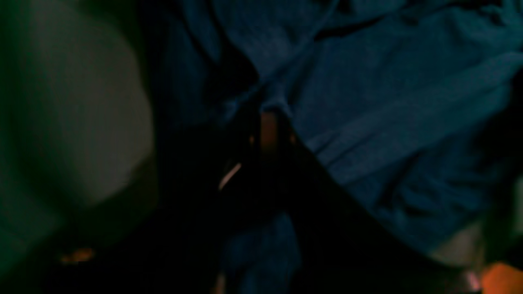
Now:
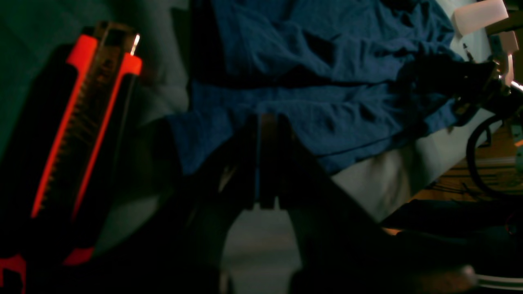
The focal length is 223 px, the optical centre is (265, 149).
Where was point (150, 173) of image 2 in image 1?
out of view
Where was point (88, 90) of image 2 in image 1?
out of view
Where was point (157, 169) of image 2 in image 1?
out of view
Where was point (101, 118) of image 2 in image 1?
out of view
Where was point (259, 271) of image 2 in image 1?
out of view
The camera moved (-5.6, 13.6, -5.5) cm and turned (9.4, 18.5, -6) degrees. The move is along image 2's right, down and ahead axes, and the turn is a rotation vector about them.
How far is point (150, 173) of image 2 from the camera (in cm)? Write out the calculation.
In image 1: out of view, so can't triangulate
Estimated depth ≈ 14.0 cm
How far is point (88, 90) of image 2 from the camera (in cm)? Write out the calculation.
In image 1: out of view, so can't triangulate
Estimated depth ≈ 11.9 cm
